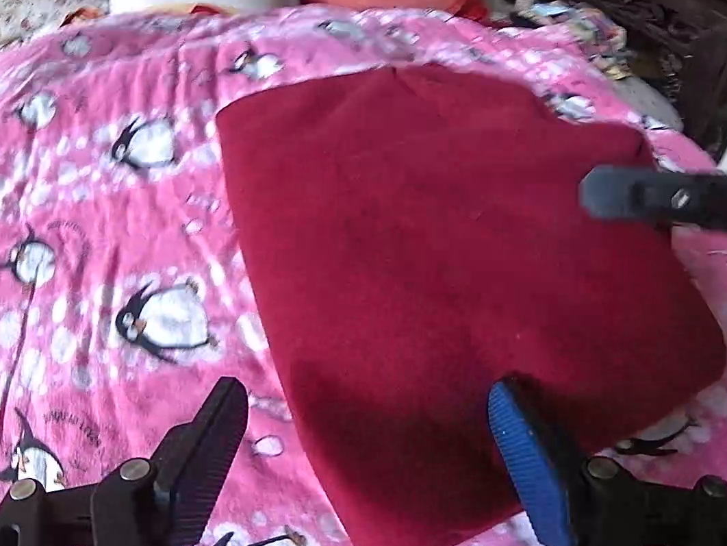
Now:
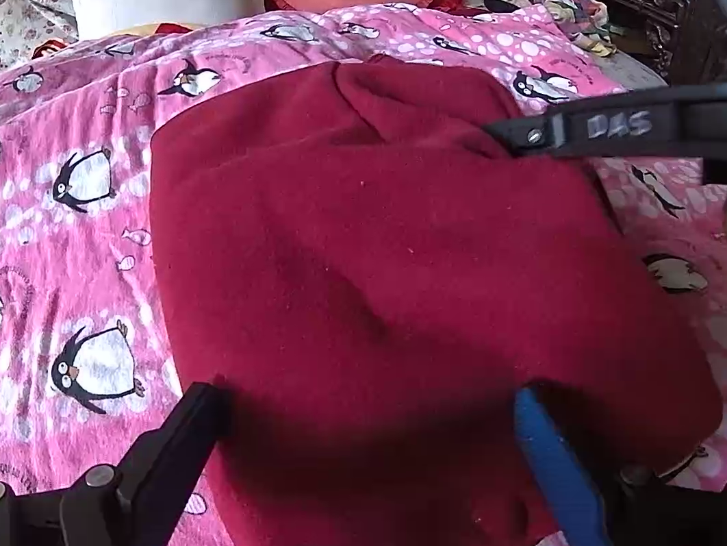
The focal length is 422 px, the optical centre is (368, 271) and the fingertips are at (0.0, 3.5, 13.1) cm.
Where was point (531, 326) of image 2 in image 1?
[565, 303]
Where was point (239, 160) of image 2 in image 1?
[313, 145]
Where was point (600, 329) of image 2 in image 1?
[622, 307]
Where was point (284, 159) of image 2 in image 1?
[355, 149]
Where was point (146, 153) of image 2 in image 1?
[210, 127]
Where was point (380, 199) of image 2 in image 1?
[444, 193]
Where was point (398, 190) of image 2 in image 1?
[458, 186]
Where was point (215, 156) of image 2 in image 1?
[288, 138]
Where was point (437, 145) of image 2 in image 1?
[486, 149]
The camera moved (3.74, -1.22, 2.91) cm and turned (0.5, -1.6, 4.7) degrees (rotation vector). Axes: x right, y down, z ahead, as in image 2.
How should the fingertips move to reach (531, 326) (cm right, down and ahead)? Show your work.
Same point in image 1: (565, 303)
Lens distortion: too large to triangulate
Depth ~ 11.9 cm
Right of the camera ~ 4.9 cm
Down from the camera ~ 1.7 cm
From the fingertips = (right, down, depth) - fingertips = (4.9, 1.7, 11.9) - (0.0, 3.5, 13.1) = (4.9, -1.8, -1.2) cm
Between the fingers? no
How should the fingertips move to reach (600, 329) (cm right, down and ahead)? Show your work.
Same point in image 1: (622, 307)
Lens distortion: too large to triangulate
Depth ~ 11.4 cm
Right of the camera ~ 7.1 cm
Down from the camera ~ 1.8 cm
From the fingertips = (right, down, depth) - fingertips = (7.1, 1.8, 11.4) - (0.0, 3.5, 13.1) = (7.1, -1.7, -1.7) cm
Between the fingers? no
